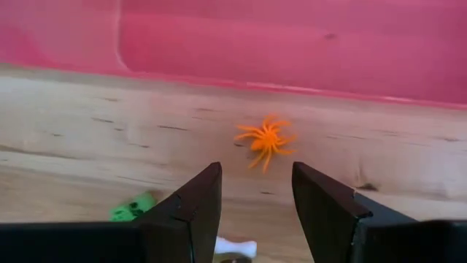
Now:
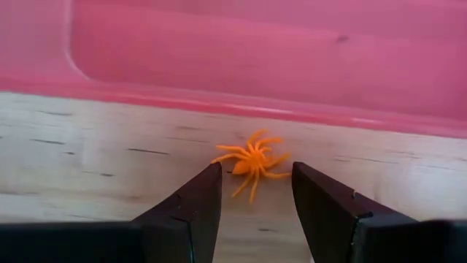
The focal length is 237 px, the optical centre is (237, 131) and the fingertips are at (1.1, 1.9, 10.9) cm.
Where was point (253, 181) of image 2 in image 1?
[266, 155]
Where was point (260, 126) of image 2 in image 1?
[272, 109]
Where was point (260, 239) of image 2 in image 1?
[271, 204]
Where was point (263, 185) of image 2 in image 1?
[275, 159]
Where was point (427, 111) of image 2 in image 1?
[411, 94]
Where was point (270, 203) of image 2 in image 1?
[280, 174]
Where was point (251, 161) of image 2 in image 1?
[265, 140]
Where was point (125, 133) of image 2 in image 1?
[161, 114]
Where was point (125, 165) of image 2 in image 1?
[162, 139]
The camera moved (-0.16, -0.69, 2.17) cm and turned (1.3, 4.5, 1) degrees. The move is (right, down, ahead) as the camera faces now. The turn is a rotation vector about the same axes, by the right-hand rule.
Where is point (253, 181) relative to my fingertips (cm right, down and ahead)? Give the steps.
In image 1: (266, 155)
Lens distortion: small
Corrected for the turn = (266, 155) rotated by (-1.3, -4.5, -1) degrees = (248, 160)
Shift in y = 160 − 181 = -21 px
Pixels from centre = 160 − 131 = 29 px
Depth = (focal length × move down − pixels from centre × move ahead) / shift = (237 × (-0.69) − 29 × 2.17) / (-21) = (-163.53 − 62.93) / (-21) = -226.46 / (-21) = 10.8 cm
Right of the camera = (x − centre x) × depth / focal length = (253 − 237) × 10.8 / 237 = 0.7 cm
Down from the camera = (y − centre y) × depth / focal length = (181 − 131) × 10.8 / 237 = 2.3 cm
From the fingertips = (right, down, depth) − fingertips = (0.7, 2.3, 10.8) − (1.1, 1.9, 10.9) = (-0.4, 0.4, -0.1) cm
Between the fingers? yes
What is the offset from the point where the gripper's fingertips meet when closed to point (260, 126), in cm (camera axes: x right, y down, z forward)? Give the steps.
In image 1: (272, 109)
Lens distortion: small
Corrected for the turn = (272, 109) rotated by (-1.3, -4.5, -1) degrees = (253, 114)
Shift in y = 114 − 126 = -12 px
Pixels from centre = 114 − 131 = -17 px
Depth = (focal length × move down − pixels from centre × move ahead) / shift = (237 × (-0.69) − (-17) × 2.17) / (-12) = (-163.53 − (-36.89)) / (-12) = -126.64 / (-12) = 10.6 cm
Right of the camera = (x − centre x) × depth / focal length = (260 − 237) × 10.6 / 237 = 1.0 cm
Down from the camera = (y − centre y) × depth / focal length = (126 − 131) × 10.6 / 237 = -0.2 cm
From the fingertips = (right, down, depth) − fingertips = (1.0, -0.2, 10.6) − (1.1, 1.9, 10.9) = (-0.1, -2.1, -0.3) cm
Between the fingers? no
